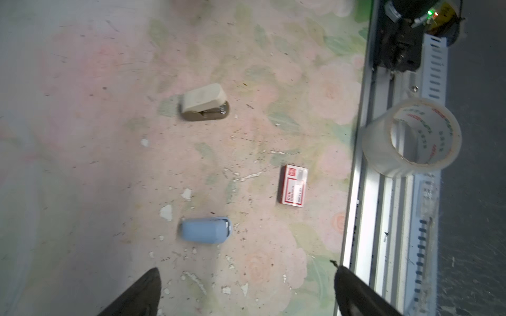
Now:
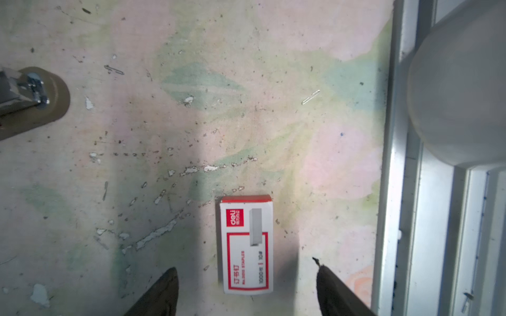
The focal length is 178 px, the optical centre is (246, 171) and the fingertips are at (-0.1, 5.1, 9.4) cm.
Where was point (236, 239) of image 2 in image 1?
[291, 180]
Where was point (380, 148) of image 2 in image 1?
[351, 160]
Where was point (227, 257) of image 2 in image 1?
[286, 187]
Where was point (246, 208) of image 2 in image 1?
[297, 169]
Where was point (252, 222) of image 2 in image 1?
[298, 175]
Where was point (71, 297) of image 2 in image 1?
[202, 198]
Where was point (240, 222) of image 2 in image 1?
[294, 174]
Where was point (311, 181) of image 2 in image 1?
[322, 167]
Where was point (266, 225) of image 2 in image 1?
[303, 177]
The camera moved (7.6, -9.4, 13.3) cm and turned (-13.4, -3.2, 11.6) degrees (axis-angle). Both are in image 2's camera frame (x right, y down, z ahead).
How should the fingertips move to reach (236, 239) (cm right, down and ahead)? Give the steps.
Match in image 1: (291, 180)
Lens distortion: small
Corrected for the turn = (291, 180) rotated by (13.4, 3.2, -11.6) degrees = (299, 127)
Disparity in y = 127 - 239 = -112 px
Pixels from centre = 127 - 171 = -44 px
Depth = (focal length * move down - pixels from centre * move ahead) / disparity = (178 * (-9.4) - (-44) * 13.3) / (-112) = (-1673.2 - (-585.2)) / (-112) = -1088 / (-112) = 9.7 cm
Right of the camera: about -0.6 cm
Down from the camera: about 3.4 cm
From the fingertips = (right, down, depth) - fingertips = (-0.6, 3.4, 9.7) - (-0.1, 5.1, 9.4) = (-0.5, -1.7, 0.3) cm
If I closed now, would that point be between the fingertips? maybe
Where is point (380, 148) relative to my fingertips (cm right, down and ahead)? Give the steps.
Match in image 1: (351, 160)
Lens distortion: small
Corrected for the turn = (351, 160) rotated by (13.4, 3.2, -11.6) degrees = (362, 91)
Disparity in y = 91 - 148 = -57 px
Pixels from centre = 91 - 171 = -80 px
Depth = (focal length * move down - pixels from centre * move ahead) / disparity = (178 * (-9.4) - (-80) * 13.3) / (-57) = (-1673.2 - (-1064)) / (-57) = -609.2 / (-57) = 10.7 cm
Right of the camera = (x - centre x) * depth / focal length = (380 - 246) * 10.7 / 178 = 8.1 cm
Down from the camera = (y - centre y) * depth / focal length = (148 - 171) * 10.7 / 178 = -1.4 cm
From the fingertips = (right, down, depth) - fingertips = (8.1, -1.4, 10.7) - (-0.1, 5.1, 9.4) = (8.2, -6.5, 1.3) cm
If I closed now, would that point be between the fingertips? no
